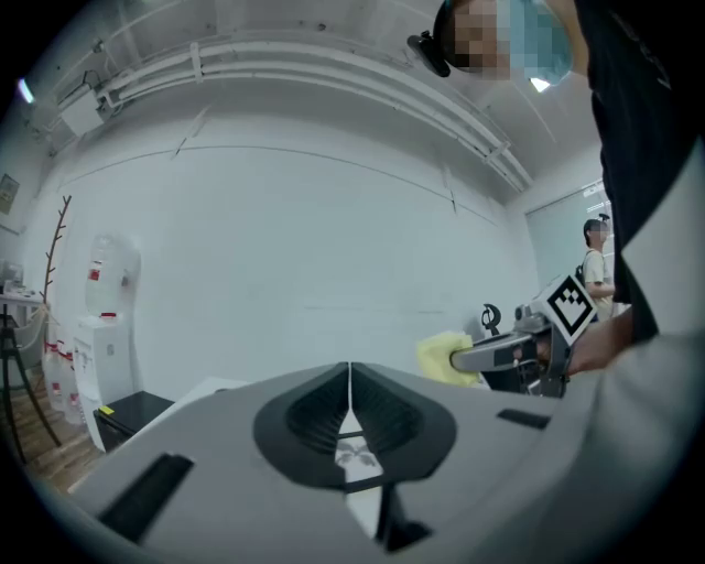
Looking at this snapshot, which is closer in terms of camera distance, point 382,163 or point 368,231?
point 368,231

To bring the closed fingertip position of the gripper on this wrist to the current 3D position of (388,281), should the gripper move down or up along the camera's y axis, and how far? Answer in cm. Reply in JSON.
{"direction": "up", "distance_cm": 5.4}

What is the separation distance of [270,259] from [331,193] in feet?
1.97

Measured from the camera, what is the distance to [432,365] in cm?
19.9

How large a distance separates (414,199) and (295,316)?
1.29 metres

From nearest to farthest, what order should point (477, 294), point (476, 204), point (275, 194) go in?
point (275, 194)
point (477, 294)
point (476, 204)

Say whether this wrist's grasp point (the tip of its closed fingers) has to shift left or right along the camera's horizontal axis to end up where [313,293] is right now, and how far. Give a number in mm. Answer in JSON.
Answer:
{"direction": "left", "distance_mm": 226}

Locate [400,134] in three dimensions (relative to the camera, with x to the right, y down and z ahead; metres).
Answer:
(0.530, -1.630, 1.453)

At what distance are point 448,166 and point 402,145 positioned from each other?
0.68 metres

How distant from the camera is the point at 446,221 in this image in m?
1.38

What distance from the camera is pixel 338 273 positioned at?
0.97 metres

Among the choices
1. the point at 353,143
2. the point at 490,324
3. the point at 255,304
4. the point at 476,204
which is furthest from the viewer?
the point at 476,204

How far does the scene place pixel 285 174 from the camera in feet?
3.17

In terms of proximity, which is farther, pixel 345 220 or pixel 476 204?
pixel 476 204

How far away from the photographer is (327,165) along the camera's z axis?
107.9cm

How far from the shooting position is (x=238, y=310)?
76.6cm

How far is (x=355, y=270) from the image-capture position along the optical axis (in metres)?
1.01

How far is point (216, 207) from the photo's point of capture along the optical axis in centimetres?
79.6

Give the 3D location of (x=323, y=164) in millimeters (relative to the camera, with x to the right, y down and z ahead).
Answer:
(-216, -864, 1070)

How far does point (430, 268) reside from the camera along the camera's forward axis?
47.46 inches

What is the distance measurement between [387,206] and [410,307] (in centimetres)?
76.4

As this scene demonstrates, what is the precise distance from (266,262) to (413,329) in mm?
1017

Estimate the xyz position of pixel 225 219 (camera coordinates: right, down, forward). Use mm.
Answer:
(-750, -365, 807)

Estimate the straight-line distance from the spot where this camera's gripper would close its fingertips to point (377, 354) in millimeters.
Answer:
949

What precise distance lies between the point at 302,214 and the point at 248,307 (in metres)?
0.63

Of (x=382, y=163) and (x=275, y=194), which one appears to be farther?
(x=382, y=163)

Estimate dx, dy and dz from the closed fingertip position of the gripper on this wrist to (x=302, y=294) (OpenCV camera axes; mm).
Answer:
(-283, 19, 778)
